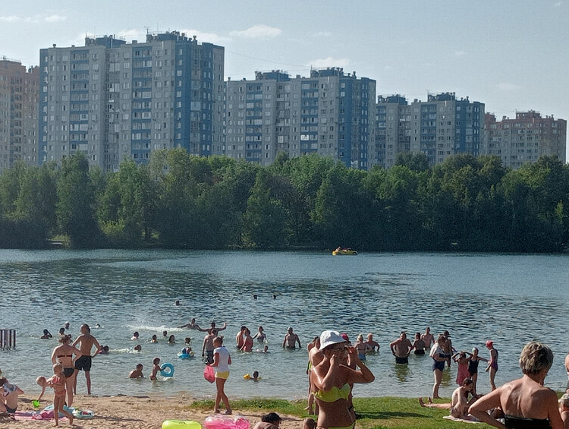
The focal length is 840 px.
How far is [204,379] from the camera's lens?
86.3 ft

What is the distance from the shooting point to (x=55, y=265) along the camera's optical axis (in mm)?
77035

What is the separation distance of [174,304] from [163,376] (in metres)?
21.2

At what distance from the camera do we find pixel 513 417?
641 centimetres

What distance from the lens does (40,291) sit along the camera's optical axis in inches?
2111

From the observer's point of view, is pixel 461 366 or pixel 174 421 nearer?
pixel 174 421

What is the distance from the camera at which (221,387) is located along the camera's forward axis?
61.6 feet

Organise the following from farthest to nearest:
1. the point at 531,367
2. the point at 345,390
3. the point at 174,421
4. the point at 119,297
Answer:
1. the point at 119,297
2. the point at 174,421
3. the point at 345,390
4. the point at 531,367

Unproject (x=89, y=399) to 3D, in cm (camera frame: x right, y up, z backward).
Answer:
(-507, -479, -2187)

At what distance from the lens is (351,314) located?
44.8 meters

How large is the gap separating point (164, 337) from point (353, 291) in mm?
24185

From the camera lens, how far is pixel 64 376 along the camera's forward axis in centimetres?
1793

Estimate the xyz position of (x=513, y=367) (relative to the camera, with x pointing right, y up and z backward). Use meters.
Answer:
(7.96, -5.32, -29.22)

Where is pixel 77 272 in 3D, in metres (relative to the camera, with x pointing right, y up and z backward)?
(-17.07, -4.76, -69.38)

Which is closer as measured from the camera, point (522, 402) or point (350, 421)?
point (522, 402)

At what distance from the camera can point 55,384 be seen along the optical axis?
1735 centimetres

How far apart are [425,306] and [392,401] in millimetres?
29032

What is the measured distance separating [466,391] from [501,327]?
22972 millimetres

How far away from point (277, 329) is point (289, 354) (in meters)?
6.98

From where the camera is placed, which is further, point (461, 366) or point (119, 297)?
point (119, 297)

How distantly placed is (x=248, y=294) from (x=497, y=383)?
29656 mm

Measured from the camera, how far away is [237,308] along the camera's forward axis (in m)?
47.2

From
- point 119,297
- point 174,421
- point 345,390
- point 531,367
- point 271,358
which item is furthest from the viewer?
point 119,297
